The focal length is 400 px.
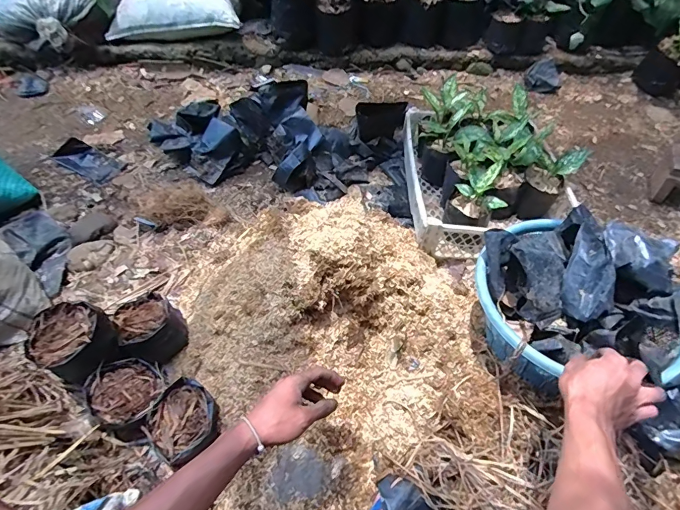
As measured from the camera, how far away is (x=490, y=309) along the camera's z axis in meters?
0.677

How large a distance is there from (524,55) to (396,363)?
1.390 meters

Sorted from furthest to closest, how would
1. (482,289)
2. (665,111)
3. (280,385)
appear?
(665,111) → (482,289) → (280,385)

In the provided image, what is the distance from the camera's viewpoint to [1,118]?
57.79 inches

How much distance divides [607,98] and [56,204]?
186.0 cm

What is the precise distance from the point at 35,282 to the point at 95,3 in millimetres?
1167

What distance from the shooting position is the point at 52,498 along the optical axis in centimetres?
62.1

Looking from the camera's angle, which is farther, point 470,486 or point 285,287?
point 285,287

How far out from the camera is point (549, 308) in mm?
650

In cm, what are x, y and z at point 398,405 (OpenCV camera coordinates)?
(10.8, 27.5, 72.4)

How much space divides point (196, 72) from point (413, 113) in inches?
33.84

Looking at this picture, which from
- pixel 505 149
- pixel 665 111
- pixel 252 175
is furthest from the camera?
pixel 665 111

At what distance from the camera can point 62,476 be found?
64.9 centimetres

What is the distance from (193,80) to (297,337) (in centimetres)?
115.7

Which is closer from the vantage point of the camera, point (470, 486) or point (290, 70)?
point (470, 486)

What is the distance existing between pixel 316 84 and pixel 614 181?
106.6cm

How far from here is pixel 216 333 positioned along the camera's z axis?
0.806 metres

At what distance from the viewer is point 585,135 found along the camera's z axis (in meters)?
1.337

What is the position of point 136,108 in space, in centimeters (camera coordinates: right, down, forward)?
(-70.8, -51.3, 147.3)

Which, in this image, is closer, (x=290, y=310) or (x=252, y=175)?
(x=290, y=310)

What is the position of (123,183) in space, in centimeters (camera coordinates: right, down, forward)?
(-60.5, -20.2, 118.7)

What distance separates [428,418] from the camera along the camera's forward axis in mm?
717

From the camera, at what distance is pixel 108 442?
0.736 m
